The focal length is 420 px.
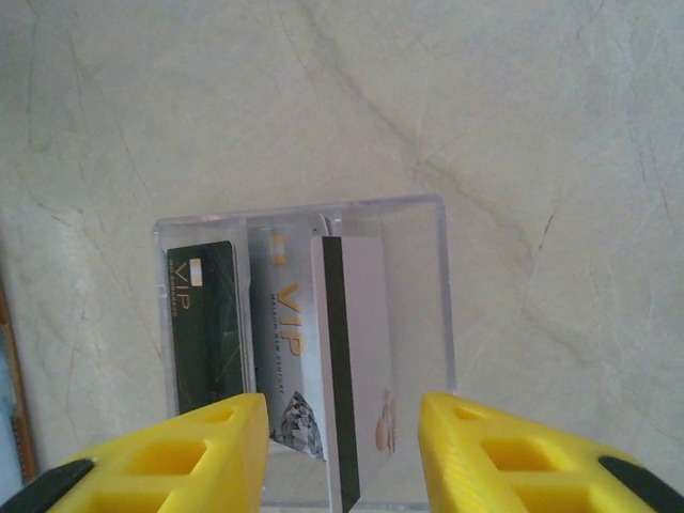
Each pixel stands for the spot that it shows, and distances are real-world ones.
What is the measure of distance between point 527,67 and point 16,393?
0.285 m

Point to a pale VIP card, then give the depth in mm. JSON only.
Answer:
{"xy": [280, 343], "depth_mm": 159}

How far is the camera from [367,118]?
0.647 feet

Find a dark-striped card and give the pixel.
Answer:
(358,353)

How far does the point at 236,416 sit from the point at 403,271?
131 mm

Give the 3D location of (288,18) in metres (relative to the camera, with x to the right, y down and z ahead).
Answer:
(-0.023, -0.113, 0.196)

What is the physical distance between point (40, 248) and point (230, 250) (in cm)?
10.8

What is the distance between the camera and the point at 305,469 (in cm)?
19.6

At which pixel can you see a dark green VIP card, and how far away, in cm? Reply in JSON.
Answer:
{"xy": [203, 321], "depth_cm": 15.9}

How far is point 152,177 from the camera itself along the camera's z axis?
0.640 feet

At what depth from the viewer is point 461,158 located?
0.650ft

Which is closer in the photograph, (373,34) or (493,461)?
(493,461)

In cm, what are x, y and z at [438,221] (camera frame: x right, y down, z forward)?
(4.8, -1.7, 19.8)

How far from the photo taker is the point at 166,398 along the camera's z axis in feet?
0.641

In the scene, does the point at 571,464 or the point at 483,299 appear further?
the point at 483,299

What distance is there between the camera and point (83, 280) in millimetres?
194

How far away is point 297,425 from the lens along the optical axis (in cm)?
15.6

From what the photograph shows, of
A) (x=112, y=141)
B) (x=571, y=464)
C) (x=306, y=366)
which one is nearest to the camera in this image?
(x=571, y=464)

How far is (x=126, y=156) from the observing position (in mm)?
195

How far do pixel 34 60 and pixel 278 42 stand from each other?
114 mm
